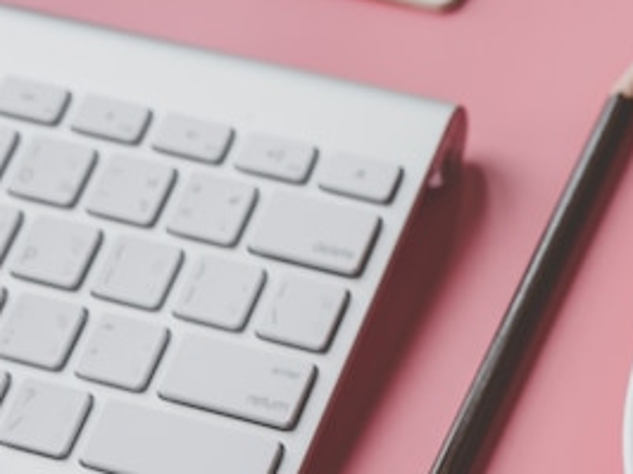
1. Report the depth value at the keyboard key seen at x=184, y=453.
519 mm
